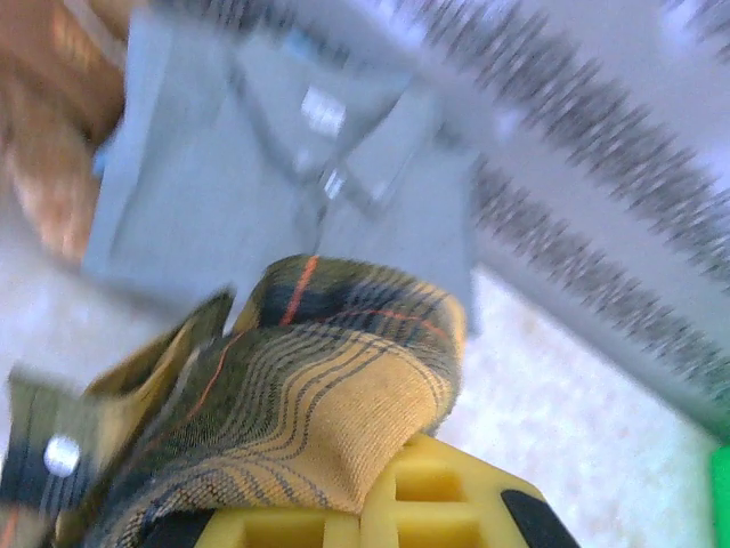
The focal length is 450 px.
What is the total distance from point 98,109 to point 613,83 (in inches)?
16.45

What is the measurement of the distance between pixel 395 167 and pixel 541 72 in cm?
15.9

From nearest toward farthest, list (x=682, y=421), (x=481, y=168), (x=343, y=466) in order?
(x=343, y=466) < (x=481, y=168) < (x=682, y=421)

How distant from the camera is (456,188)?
15.33 inches

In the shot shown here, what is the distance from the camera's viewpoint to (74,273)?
1.156 ft

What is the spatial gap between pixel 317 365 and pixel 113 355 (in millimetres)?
328

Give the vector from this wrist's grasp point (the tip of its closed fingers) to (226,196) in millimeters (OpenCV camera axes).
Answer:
(-87, -87, 201)

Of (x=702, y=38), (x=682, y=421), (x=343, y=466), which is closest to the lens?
(x=343, y=466)

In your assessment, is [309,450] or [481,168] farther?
[481,168]

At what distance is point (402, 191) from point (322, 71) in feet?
0.39

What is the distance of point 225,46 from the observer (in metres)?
0.31

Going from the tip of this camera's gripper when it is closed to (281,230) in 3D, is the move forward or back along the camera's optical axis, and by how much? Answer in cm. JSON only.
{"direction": "forward", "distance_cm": 21.4}

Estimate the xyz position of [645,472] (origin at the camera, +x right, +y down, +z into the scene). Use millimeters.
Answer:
(367, 247, 566)

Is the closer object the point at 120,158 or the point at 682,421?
the point at 120,158

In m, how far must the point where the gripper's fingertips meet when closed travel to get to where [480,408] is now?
0.43

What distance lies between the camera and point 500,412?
0.49 m

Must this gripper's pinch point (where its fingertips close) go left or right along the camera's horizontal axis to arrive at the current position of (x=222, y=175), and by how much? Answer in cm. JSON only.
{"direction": "left", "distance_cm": 8.9}

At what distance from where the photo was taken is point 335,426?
0.07 metres

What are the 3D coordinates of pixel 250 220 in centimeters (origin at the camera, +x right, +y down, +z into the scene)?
(-7.2, -3.8, 30.0)

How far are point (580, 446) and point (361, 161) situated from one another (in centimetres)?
43.6

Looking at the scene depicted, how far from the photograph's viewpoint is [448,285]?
0.37 metres

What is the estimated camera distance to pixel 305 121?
0.33 m

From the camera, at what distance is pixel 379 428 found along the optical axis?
2.71 inches

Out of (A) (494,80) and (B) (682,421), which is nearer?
(A) (494,80)

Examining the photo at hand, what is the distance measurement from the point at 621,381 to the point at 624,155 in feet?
1.12

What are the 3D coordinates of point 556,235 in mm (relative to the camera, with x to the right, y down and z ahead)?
(227, -48, 510)

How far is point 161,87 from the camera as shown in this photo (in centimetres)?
27.8
